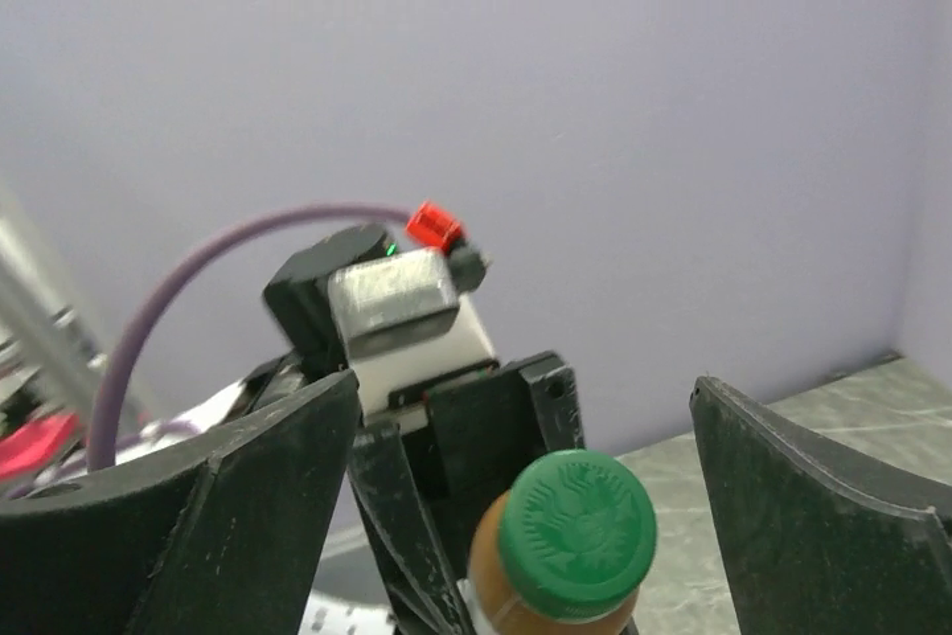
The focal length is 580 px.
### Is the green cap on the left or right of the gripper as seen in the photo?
right

